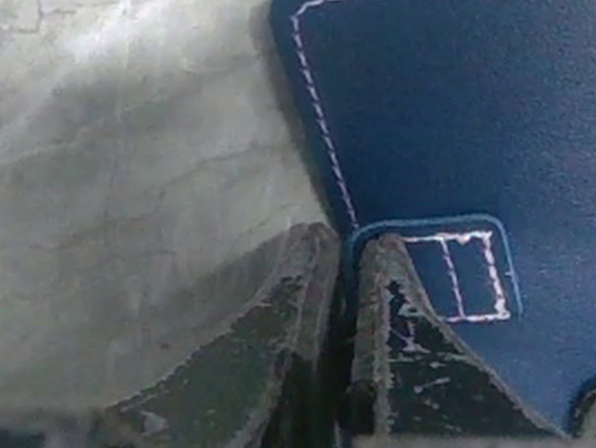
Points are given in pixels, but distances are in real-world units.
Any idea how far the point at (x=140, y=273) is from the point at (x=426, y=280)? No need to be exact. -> 44 millimeters
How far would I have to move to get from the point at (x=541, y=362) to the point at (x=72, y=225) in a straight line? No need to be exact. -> 78 millimeters
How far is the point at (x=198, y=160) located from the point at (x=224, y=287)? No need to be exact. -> 22 millimeters
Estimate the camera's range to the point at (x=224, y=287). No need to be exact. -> 152 millimeters
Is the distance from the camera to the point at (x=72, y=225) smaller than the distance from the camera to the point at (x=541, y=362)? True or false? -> true
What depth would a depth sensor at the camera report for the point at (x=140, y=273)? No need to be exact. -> 144 millimeters
